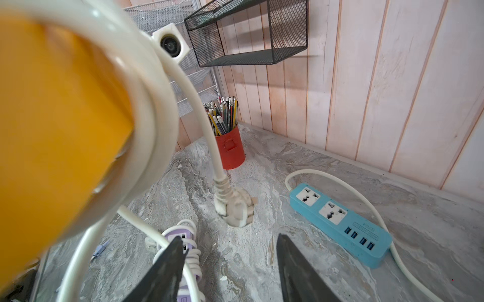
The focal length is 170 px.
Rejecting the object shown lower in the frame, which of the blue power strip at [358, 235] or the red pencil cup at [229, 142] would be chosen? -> the red pencil cup
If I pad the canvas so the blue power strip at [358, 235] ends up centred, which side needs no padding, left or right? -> left
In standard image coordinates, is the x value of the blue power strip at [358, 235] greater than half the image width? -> yes
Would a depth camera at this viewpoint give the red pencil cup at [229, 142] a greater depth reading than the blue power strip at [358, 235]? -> yes
